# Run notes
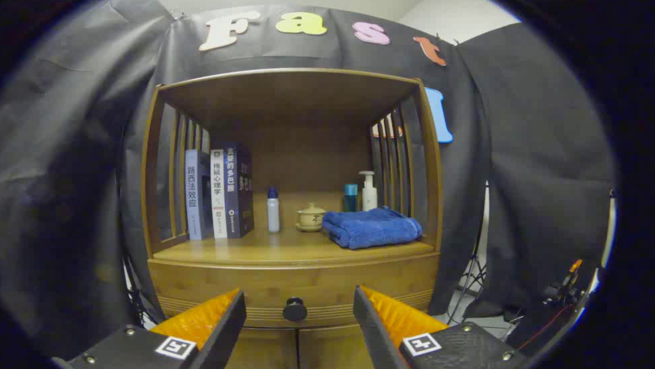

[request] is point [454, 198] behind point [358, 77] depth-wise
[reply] Yep.
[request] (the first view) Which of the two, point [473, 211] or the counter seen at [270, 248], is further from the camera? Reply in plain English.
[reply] Point [473, 211].
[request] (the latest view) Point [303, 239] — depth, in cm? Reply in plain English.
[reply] The camera is 48.3 cm from point [303, 239].
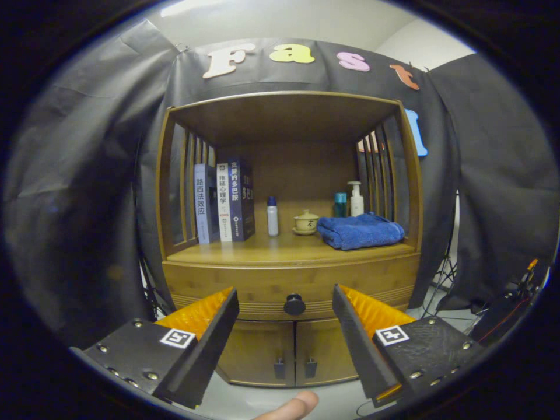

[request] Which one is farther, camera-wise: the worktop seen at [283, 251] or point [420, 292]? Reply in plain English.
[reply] I think point [420, 292].
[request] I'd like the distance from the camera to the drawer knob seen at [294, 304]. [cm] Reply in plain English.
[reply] About 27.6 cm from the camera.
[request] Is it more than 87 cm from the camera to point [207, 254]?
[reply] Nope.
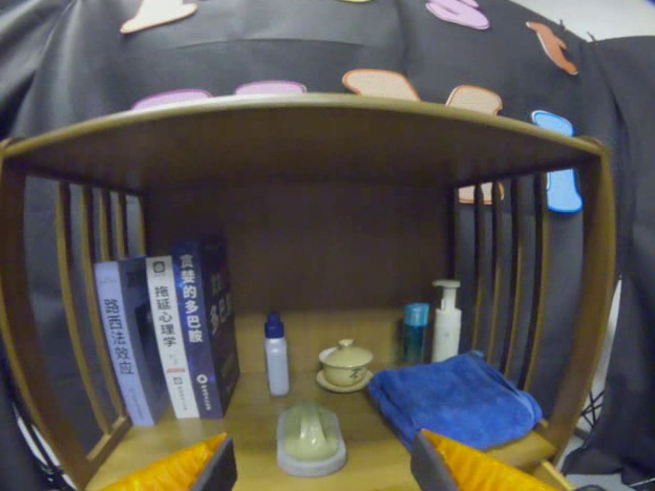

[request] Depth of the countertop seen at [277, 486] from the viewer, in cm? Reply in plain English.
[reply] Around 25.2 cm.
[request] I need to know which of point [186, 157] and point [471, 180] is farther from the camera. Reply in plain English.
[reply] Point [471, 180], I'd say.
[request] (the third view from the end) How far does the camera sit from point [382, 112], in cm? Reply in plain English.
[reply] 56.7 cm or so.
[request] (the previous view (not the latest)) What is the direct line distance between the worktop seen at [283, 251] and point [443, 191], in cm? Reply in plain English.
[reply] I get 90.4 cm.
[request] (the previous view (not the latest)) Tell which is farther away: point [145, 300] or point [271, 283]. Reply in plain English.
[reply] It's point [145, 300].
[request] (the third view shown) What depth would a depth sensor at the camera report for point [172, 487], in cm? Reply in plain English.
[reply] Estimated at 7.6 cm.
